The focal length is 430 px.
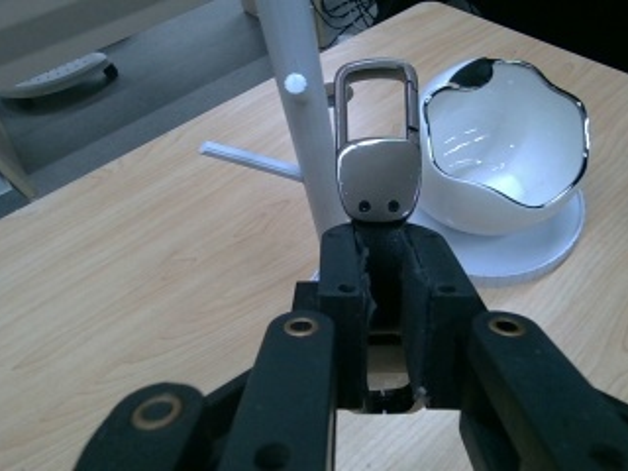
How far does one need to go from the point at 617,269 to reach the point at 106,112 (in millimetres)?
1728

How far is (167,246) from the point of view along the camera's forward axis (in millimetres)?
391

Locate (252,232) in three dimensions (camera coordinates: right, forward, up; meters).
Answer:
(-0.055, 0.385, 0.003)

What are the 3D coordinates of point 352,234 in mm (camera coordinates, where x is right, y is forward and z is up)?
(10, 111, 0)

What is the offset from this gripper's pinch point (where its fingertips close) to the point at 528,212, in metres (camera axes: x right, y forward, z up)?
(0.124, 0.157, 0.022)

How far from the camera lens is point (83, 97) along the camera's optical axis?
1.727 metres

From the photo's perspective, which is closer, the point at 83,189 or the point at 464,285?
the point at 464,285

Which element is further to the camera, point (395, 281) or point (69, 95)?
point (69, 95)

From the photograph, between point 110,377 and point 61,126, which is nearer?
point 110,377

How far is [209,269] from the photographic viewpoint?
14.44 inches

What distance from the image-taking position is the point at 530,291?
30.9cm

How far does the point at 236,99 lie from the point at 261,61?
4.236 ft

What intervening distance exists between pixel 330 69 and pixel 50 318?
0.402 meters

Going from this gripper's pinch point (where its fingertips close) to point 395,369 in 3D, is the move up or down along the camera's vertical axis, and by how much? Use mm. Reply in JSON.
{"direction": "down", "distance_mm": 25}

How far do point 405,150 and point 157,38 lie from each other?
85.36 inches

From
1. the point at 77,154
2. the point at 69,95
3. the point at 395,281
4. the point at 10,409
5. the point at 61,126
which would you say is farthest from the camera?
the point at 69,95

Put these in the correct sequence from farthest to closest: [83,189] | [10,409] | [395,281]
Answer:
[83,189]
[10,409]
[395,281]

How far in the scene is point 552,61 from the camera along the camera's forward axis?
47.5 cm

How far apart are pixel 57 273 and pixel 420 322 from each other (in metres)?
0.396

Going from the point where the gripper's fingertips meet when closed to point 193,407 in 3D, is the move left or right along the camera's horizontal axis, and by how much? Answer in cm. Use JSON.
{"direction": "left", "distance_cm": 3.2}

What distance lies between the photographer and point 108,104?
65.55 inches

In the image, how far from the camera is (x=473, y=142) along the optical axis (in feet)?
1.152

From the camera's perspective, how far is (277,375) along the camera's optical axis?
6.2 centimetres

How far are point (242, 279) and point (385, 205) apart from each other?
0.261 m

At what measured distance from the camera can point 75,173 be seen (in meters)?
1.436

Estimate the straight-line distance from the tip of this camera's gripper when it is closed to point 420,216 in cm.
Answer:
24.9

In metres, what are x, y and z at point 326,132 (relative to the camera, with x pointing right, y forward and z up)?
(0.006, 0.195, 0.047)
